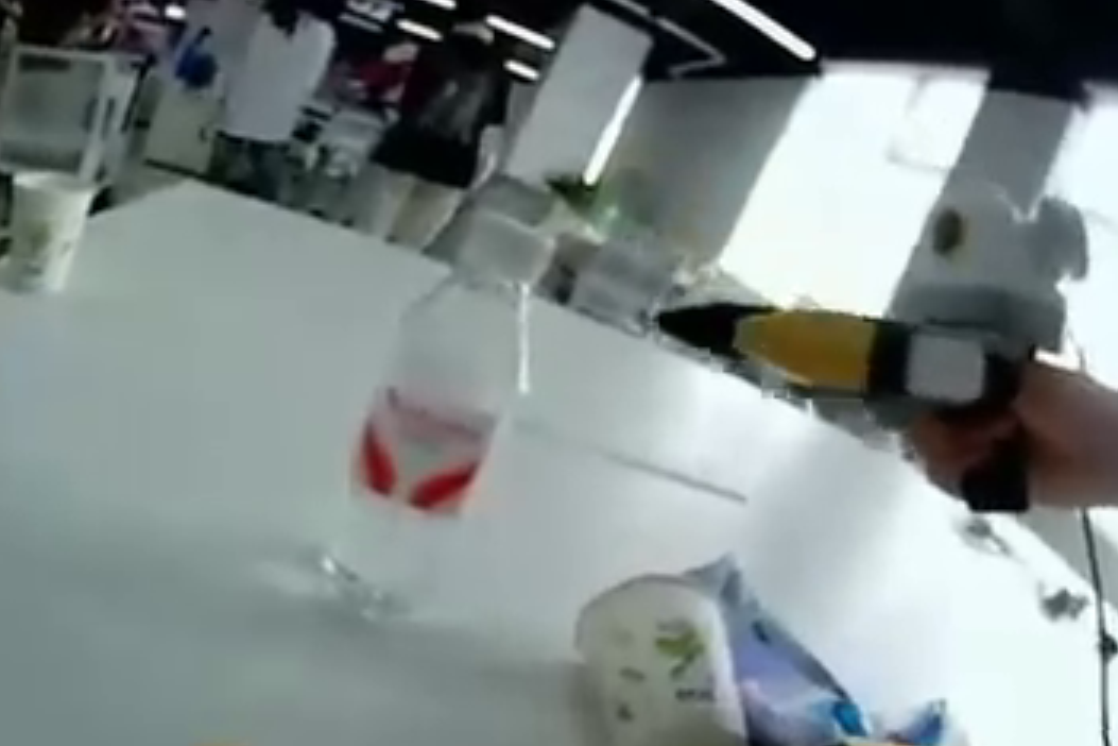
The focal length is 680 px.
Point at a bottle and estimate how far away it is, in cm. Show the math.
Pixel: (444, 400)
Endpoints: (377, 391), (496, 437)
Size in pixels = sqrt((496 - 377)**2 + (437 - 391)**2) = 128 px
Actual size ~ 4.9 cm
Distance from the camera = focal length * actual size / size in pixels = 680 * 4.9 / 128 = 26.0 cm
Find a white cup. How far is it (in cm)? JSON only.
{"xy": [49, 208], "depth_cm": 38.3}
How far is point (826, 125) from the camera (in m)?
3.629
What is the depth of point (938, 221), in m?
0.246
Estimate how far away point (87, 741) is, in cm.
17.5
